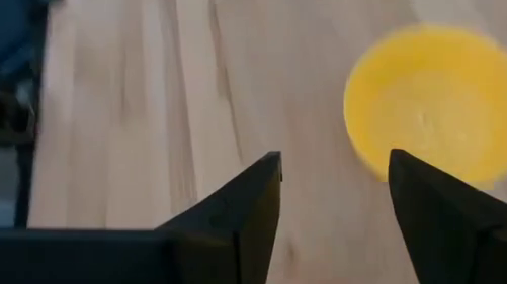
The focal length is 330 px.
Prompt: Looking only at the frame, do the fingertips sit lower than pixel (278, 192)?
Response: no

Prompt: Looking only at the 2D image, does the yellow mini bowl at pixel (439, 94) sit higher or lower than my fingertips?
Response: higher

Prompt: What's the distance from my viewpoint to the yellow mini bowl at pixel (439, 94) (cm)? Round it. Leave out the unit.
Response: 26

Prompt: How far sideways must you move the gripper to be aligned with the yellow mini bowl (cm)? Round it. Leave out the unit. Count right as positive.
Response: +10

